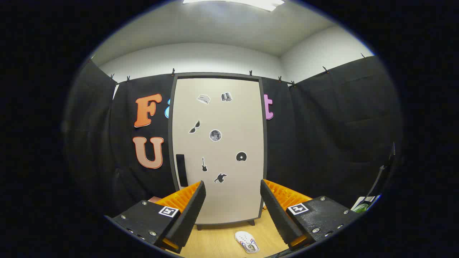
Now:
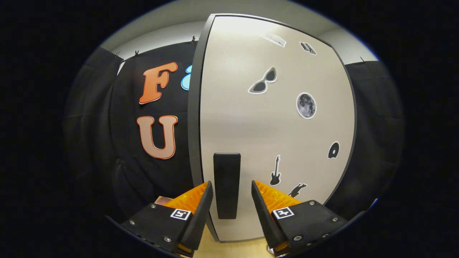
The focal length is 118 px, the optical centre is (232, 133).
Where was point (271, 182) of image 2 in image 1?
[202, 170]
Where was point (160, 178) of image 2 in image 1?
[151, 184]
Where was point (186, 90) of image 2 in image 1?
[167, 118]
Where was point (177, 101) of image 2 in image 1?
[162, 126]
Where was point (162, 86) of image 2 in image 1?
[151, 114]
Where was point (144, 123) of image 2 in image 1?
[139, 141]
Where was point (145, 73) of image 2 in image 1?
[137, 101]
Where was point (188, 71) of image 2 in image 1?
[169, 103]
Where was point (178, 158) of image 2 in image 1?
[163, 168]
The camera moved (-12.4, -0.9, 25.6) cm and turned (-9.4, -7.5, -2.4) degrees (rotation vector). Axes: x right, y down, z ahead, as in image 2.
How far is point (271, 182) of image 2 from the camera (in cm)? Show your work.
In image 1: (202, 170)
Lens distortion: too large to triangulate
Depth ≈ 17.0 cm
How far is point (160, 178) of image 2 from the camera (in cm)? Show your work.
In image 1: (151, 184)
Lens distortion: too large to triangulate
Depth ≈ 62.5 cm
